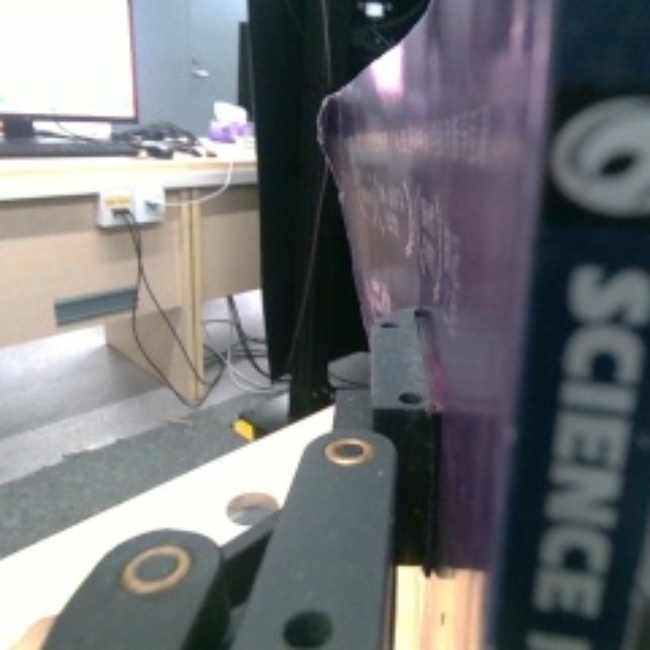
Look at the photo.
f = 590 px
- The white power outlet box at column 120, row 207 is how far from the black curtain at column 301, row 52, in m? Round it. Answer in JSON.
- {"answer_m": 0.60}
